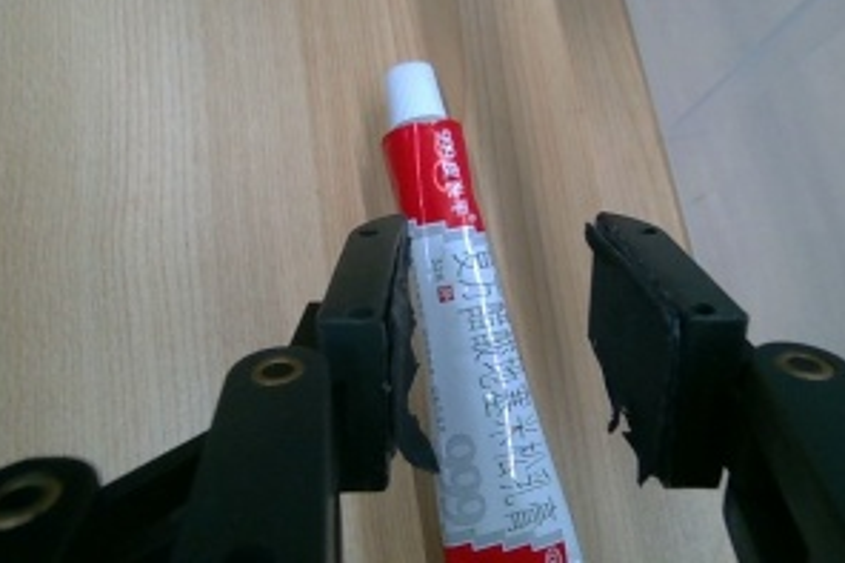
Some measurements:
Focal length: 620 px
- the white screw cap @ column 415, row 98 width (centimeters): 1.2
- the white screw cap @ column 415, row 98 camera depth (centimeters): 15.7
